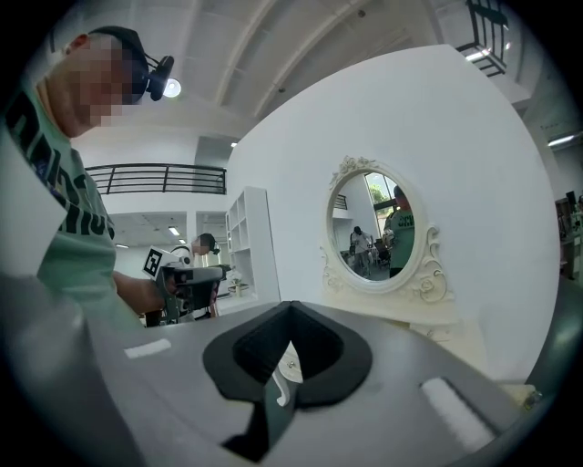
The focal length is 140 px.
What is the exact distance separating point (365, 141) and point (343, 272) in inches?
27.83

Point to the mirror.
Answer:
[373,229]

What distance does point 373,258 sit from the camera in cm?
63.7

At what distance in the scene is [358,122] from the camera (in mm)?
603

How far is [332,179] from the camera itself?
74.1 cm

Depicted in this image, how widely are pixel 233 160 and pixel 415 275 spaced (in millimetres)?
3442

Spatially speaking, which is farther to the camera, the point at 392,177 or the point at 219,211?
the point at 219,211

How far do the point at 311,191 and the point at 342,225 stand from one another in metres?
0.32

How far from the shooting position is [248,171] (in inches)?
78.03

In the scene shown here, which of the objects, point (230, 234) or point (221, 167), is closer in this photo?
point (230, 234)

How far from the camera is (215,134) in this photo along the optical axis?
3343 millimetres

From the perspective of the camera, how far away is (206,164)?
339.3 cm

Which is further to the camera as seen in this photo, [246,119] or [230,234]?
[246,119]

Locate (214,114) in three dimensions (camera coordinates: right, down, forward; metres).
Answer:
(-2.413, -3.684, 3.204)

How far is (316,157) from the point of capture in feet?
2.86

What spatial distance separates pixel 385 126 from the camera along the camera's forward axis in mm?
494

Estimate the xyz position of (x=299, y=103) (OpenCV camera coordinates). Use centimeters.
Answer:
(7.3, -120.6, 101.7)

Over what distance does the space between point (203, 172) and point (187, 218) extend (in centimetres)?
142.1
